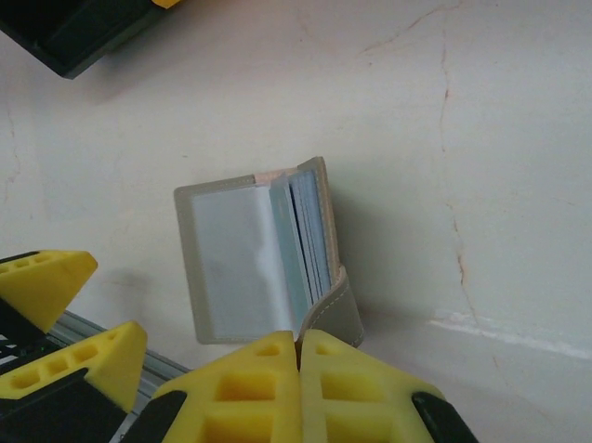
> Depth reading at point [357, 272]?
~19.0 cm
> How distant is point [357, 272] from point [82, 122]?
~28.2 cm
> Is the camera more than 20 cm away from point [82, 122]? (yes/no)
yes
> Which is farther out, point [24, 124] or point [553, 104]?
point [24, 124]
